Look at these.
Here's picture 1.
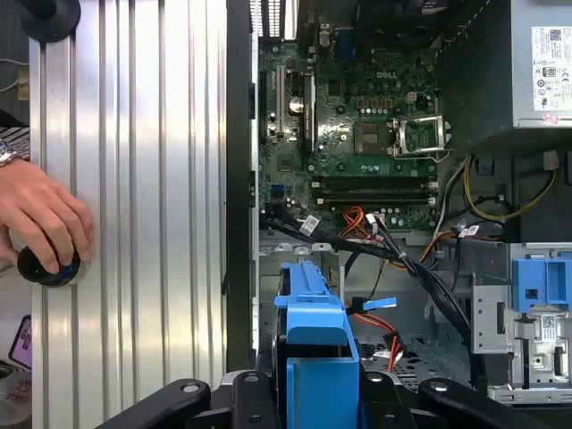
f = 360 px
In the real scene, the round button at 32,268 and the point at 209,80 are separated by 12.6 in, point to point.
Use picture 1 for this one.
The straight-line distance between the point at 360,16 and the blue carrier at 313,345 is 14.7 in.
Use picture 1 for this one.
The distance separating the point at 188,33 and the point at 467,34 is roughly 13.7 in.
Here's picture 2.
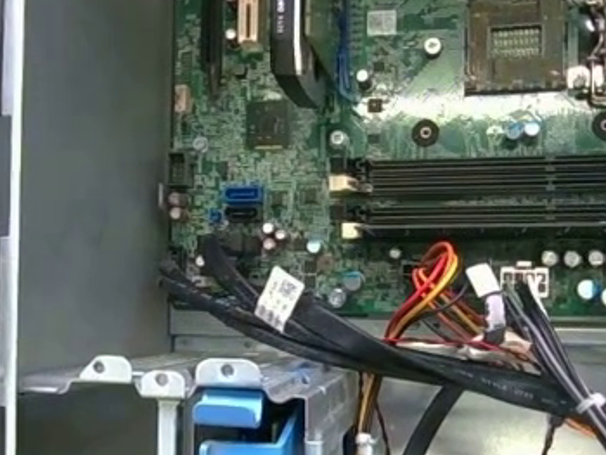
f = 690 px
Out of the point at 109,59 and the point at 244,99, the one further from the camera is the point at 244,99.
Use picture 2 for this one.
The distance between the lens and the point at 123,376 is 7.0 in.
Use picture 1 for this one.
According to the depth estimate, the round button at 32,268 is 16.4 in from the camera.
